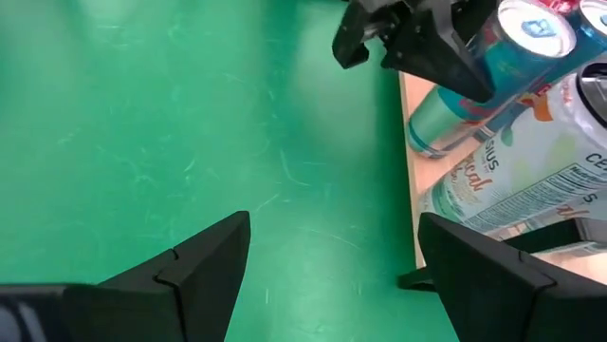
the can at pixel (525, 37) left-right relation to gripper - Right
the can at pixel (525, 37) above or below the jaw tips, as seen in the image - Above
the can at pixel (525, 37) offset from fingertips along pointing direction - 5 inches
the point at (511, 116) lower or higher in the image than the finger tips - Higher
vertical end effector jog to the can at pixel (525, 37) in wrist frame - 3 inches up
